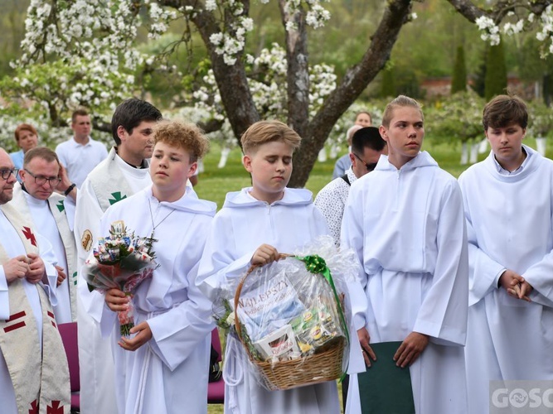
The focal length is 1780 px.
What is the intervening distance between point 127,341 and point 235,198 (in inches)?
38.5

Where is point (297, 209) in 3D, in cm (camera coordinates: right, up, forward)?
(11, -2, 932)

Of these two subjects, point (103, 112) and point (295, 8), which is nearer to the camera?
point (295, 8)

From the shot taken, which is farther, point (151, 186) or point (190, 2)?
point (190, 2)

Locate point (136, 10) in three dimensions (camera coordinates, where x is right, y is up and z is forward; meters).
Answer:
(-1.71, 2.40, 21.72)

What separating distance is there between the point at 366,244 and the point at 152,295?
4.24 feet

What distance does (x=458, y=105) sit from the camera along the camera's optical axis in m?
72.2

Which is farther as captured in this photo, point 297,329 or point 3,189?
point 3,189

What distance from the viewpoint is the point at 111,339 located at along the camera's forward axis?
1021cm

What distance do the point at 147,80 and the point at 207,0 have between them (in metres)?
6.08

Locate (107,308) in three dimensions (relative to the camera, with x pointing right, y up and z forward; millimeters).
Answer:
(-940, -565, 9920)

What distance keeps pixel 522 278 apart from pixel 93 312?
2827mm

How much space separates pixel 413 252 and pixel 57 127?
3328 centimetres

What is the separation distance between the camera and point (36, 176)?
13673 mm

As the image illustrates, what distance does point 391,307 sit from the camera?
982 cm

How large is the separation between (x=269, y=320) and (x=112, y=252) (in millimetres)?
1110

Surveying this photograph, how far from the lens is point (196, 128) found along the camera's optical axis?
10062 mm

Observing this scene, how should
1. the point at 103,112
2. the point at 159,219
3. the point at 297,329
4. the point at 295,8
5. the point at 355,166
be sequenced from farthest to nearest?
the point at 103,112, the point at 295,8, the point at 355,166, the point at 159,219, the point at 297,329

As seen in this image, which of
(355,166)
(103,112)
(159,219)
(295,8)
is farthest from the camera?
(103,112)

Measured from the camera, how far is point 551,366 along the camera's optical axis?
37.7 ft

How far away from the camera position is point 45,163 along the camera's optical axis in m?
13.6

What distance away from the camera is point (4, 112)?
4609 centimetres

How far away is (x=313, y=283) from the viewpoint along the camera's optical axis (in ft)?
27.6
